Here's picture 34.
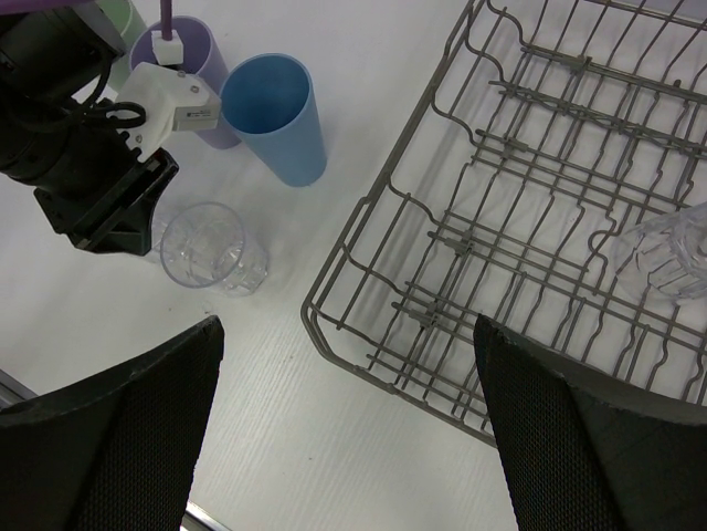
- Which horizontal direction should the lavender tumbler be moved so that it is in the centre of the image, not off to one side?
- right
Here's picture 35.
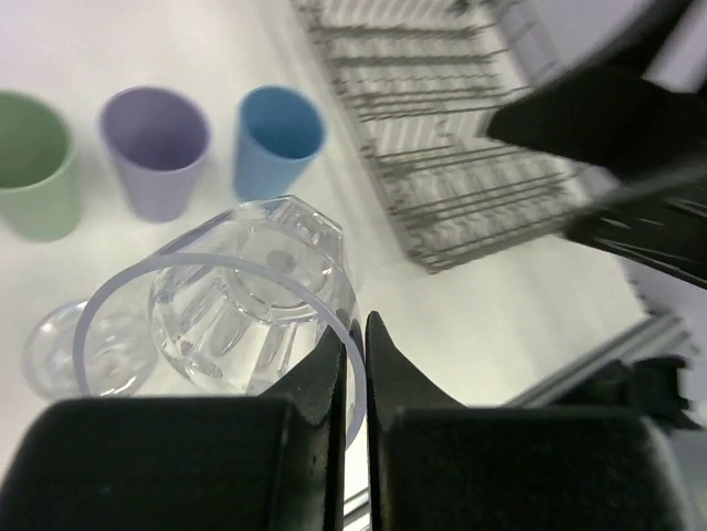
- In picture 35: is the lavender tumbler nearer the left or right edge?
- left
